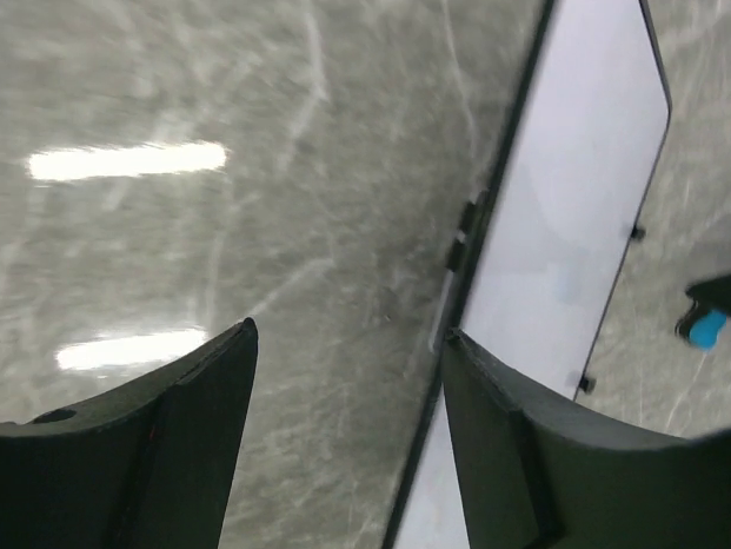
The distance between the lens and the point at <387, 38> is 35 centimetres.
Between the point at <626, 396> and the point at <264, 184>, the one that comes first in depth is the point at <264, 184>.
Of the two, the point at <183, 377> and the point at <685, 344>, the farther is the point at <685, 344>.
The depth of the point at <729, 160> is 46 centimetres.
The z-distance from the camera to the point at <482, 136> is 39 centimetres.
